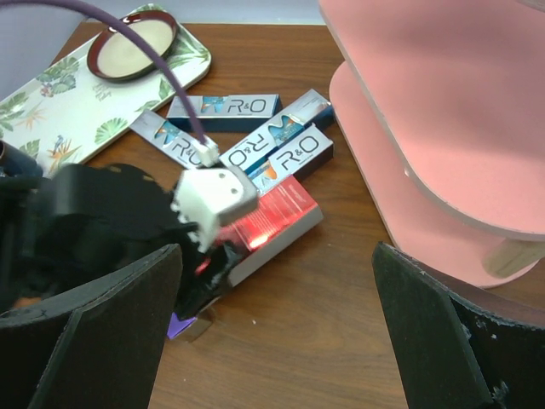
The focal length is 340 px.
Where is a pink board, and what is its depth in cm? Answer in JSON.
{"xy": [422, 230], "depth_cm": 40.2}
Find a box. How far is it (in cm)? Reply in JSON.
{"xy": [233, 112], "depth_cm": 52.8}
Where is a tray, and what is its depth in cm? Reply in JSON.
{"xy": [63, 117], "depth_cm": 66.7}
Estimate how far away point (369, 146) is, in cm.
46.5
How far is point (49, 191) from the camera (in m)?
0.19
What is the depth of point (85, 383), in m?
0.08
